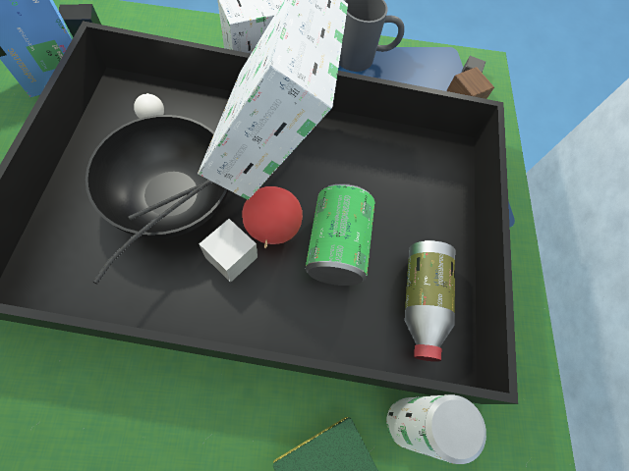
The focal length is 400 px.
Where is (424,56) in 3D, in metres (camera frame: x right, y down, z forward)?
(0.191, -0.312, 0.691)

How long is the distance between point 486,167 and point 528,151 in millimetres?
1112

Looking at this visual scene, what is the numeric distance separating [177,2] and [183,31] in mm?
1204

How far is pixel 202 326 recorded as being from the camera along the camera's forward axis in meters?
0.47

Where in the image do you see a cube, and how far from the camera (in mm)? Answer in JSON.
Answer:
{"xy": [229, 249], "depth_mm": 465}

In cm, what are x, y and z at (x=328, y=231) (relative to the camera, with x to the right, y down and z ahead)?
(1.7, -0.5, 46.2)

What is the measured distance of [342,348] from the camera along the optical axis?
47.8 centimetres

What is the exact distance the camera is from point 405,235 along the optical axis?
1.793 feet

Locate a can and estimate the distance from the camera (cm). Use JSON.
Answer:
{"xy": [438, 427], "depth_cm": 33.2}

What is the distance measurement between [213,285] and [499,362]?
0.34 m

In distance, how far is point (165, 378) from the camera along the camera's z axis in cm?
45.0

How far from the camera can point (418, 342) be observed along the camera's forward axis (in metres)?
0.46

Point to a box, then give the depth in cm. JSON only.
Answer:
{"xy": [277, 94], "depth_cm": 34.0}

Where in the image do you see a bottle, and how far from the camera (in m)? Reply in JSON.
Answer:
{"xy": [430, 296], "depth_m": 0.456}

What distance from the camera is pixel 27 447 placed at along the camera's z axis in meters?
0.41

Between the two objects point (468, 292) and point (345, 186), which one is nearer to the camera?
point (345, 186)

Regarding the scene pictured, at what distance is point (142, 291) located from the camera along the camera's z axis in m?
0.48

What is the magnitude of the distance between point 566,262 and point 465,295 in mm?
511

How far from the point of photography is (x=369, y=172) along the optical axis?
582 millimetres

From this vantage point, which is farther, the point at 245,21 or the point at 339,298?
the point at 245,21

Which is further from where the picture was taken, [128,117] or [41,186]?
[128,117]
